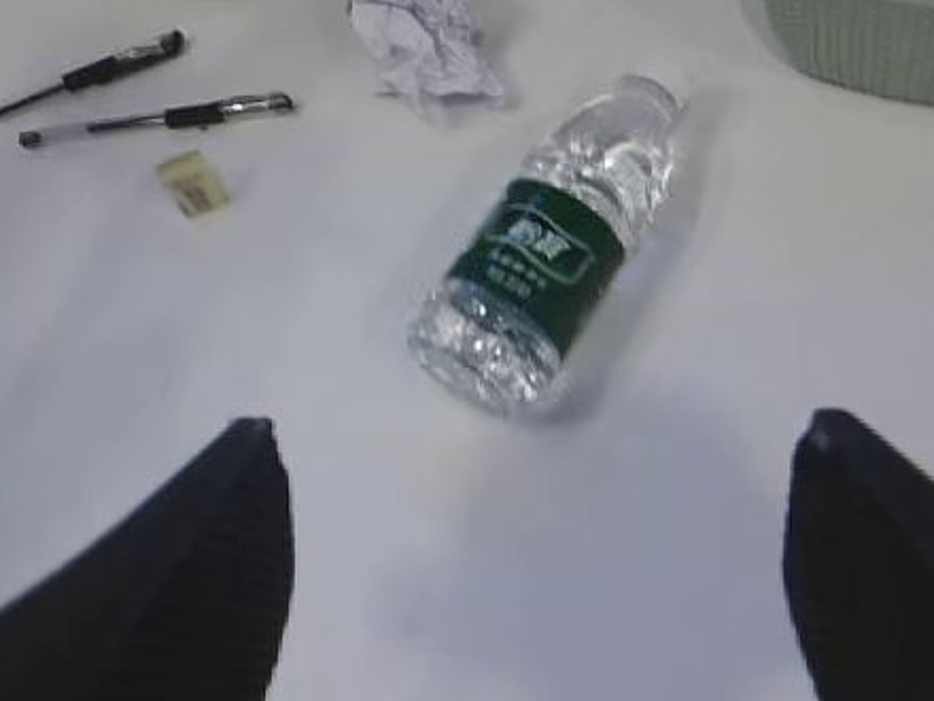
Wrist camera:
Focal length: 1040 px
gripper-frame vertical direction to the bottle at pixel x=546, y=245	down
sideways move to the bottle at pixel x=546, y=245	0.011 meters right
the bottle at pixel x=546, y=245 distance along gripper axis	0.274 meters
